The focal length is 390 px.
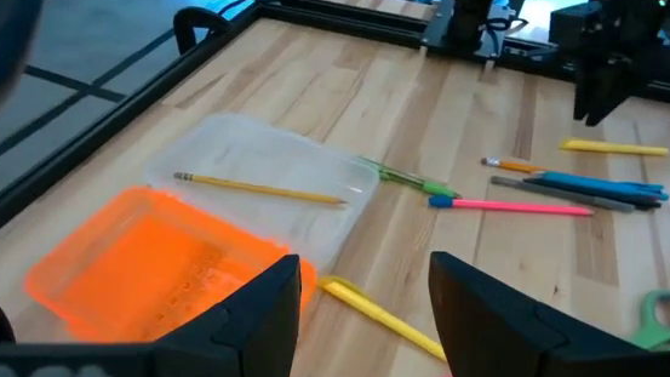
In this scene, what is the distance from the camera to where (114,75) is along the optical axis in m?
2.181

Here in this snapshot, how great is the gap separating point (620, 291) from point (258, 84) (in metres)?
0.504

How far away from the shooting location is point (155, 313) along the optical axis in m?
0.325

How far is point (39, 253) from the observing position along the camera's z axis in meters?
0.367

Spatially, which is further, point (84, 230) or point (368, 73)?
point (368, 73)

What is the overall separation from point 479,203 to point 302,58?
0.372m

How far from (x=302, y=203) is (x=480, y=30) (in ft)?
1.396

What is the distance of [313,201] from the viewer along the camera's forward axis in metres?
0.420

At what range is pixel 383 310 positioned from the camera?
1.085 feet

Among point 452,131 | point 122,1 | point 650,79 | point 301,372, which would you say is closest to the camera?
point 301,372

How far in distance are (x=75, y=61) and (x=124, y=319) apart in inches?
99.02

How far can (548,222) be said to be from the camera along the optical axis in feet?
1.357

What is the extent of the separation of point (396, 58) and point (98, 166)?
0.459 m

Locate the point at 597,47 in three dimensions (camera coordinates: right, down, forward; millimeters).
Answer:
(280, -150, 421)

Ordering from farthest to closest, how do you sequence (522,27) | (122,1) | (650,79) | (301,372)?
1. (122,1)
2. (522,27)
3. (650,79)
4. (301,372)

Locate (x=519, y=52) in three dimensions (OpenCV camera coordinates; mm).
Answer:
(293, -215, 629)

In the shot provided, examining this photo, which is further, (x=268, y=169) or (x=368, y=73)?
(x=368, y=73)

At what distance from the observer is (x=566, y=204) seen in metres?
0.433

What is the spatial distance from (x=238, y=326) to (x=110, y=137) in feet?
1.656

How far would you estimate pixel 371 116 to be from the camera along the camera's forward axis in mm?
533

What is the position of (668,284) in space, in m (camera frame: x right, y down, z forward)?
(0.316, 0.091, 0.366)

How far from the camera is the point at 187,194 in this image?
419 mm

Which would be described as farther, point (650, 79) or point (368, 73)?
point (368, 73)
